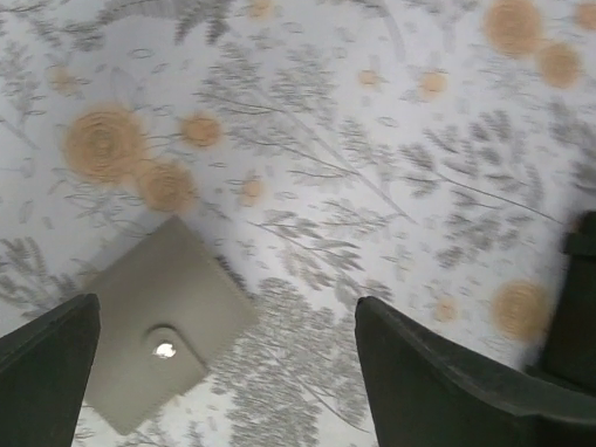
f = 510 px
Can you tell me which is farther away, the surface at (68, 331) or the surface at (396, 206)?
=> the surface at (396, 206)
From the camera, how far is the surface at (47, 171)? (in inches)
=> approximately 10.6 inches
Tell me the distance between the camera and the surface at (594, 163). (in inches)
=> approximately 14.0 inches
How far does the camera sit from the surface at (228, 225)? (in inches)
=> approximately 11.6 inches
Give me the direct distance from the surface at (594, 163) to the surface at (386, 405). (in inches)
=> approximately 11.9 inches
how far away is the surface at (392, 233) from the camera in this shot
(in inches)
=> approximately 12.6 inches
